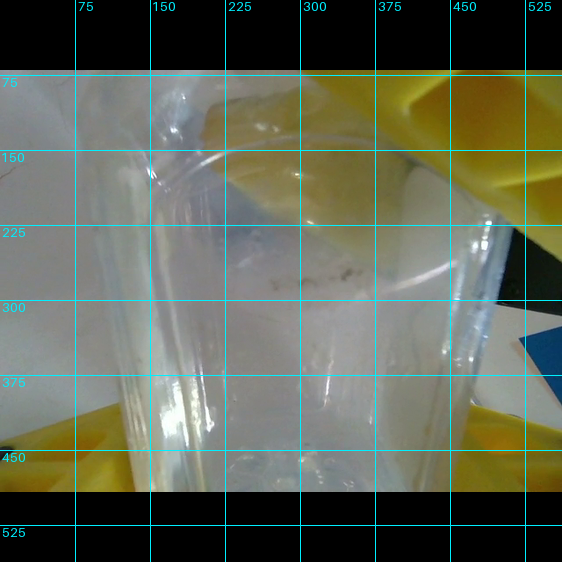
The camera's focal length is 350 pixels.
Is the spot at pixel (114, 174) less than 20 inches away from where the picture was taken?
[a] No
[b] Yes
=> [b] Yes
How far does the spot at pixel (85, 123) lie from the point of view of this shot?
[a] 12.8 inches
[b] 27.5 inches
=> [a] 12.8 inches
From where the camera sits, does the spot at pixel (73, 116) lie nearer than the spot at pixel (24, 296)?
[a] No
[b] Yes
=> [a] No
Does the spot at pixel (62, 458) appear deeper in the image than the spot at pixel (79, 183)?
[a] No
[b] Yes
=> [a] No
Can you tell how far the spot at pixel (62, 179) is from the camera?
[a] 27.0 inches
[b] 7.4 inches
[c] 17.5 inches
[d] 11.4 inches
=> [d] 11.4 inches
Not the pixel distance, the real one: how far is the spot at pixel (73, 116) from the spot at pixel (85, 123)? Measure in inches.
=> 0.4 inches
